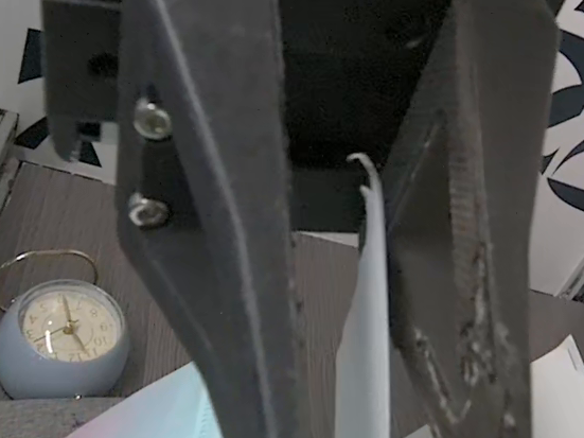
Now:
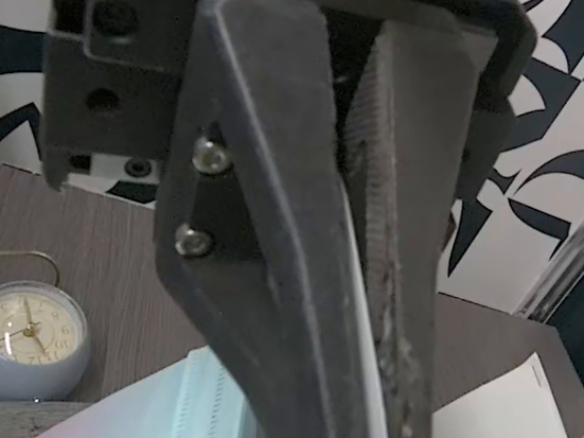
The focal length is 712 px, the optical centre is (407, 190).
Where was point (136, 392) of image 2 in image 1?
[162, 387]
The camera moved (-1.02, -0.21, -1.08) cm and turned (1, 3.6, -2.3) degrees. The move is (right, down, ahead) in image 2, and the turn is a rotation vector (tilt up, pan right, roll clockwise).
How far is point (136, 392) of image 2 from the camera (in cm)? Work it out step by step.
Same point in image 1: (162, 387)
Lens distortion: small, but non-square pixels can throw off triangulation
Estimated depth ≈ 30.4 cm
